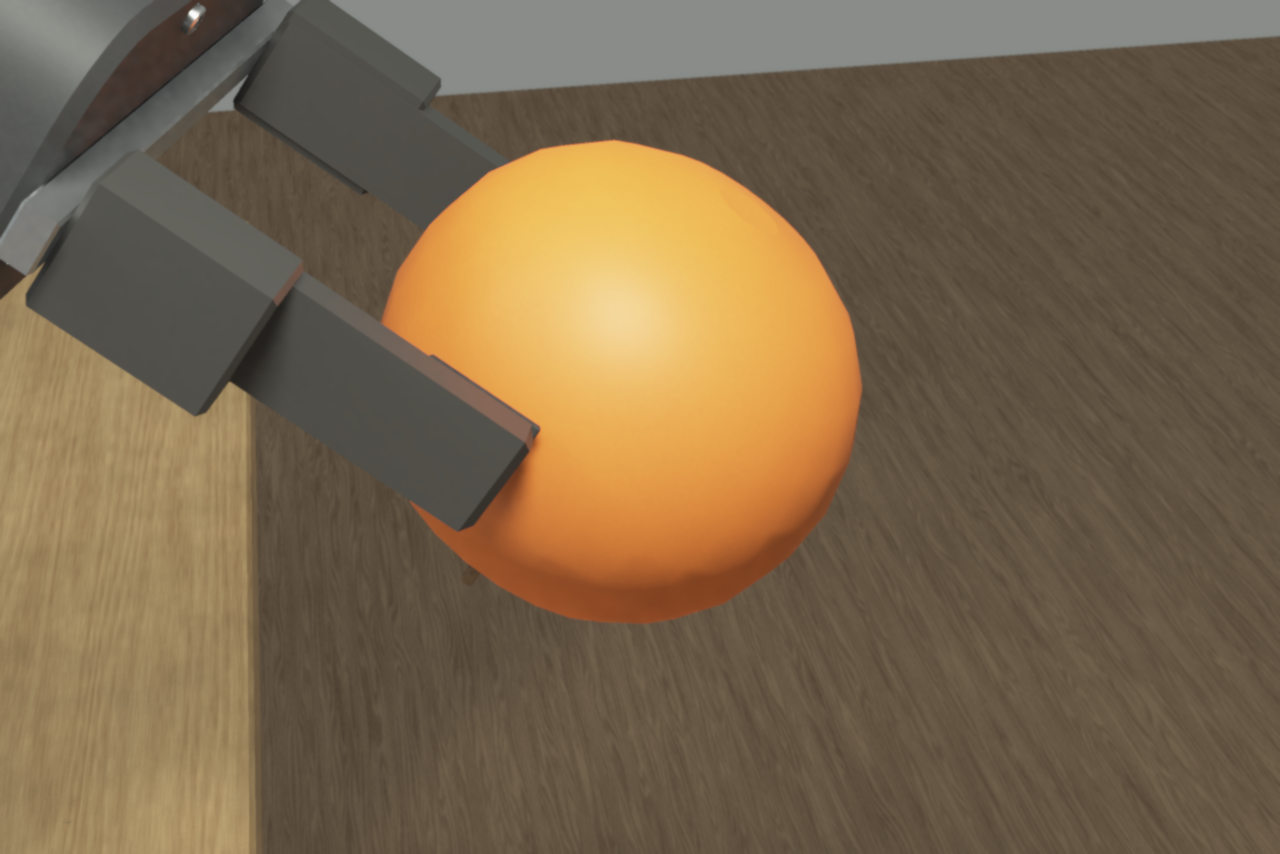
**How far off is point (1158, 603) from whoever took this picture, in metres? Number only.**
2.59

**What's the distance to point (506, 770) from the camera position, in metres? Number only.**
2.31

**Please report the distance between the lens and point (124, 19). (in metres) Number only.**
0.29

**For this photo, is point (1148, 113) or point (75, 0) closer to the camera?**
point (75, 0)

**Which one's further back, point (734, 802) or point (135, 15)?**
point (734, 802)

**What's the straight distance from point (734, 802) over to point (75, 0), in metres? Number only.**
2.02

